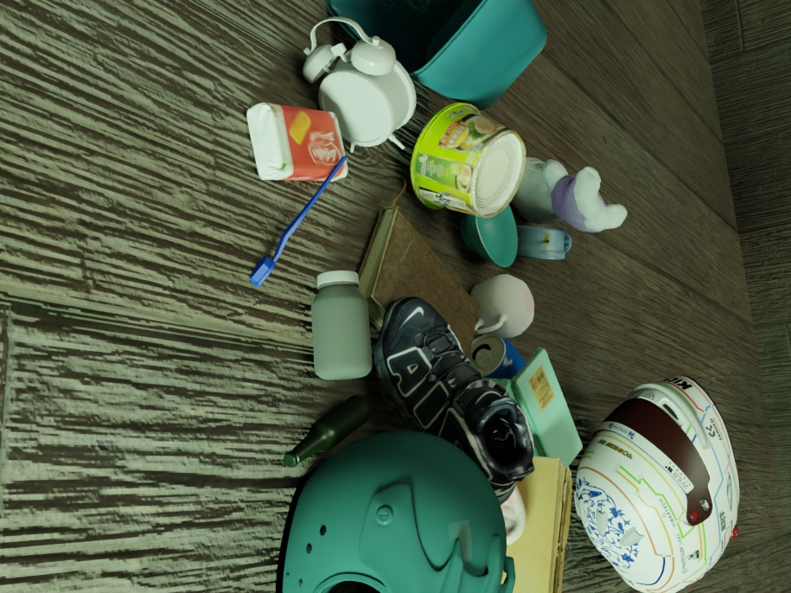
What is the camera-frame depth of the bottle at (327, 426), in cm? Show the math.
Edges: (283, 465), (368, 400)
True size parallel to the image plane ~ 10.8 cm
Apparent size = sqrt((368 - 283)**2 + (465 - 400)**2) = 107 px
Focal length ~ 790 px
Depth = focal length * true size / apparent size = 790 * 10.8 / 107 = 79.7 cm
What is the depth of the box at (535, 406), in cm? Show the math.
Edges: (521, 369), (572, 462)
True size parallel to the image plane ~ 13.8 cm
Apparent size = sqrt((572 - 521)**2 + (462 - 369)**2) = 106 px
Depth = focal length * true size / apparent size = 790 * 13.8 / 106 = 102.8 cm
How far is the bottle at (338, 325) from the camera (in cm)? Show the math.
Edges: (338, 270), (344, 380)
True size parallel to the image plane ~ 11.5 cm
Apparent size = sqrt((344 - 338)**2 + (380 - 270)**2) = 110 px
Depth = focal length * true size / apparent size = 790 * 11.5 / 110 = 82.6 cm
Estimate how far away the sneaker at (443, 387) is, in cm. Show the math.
Edges: (387, 308), (532, 473)
True size parallel to the image plane ~ 23.0 cm
Apparent size = sqrt((532 - 387)**2 + (473 - 308)**2) = 220 px
Depth = focal length * true size / apparent size = 790 * 23.0 / 220 = 82.6 cm
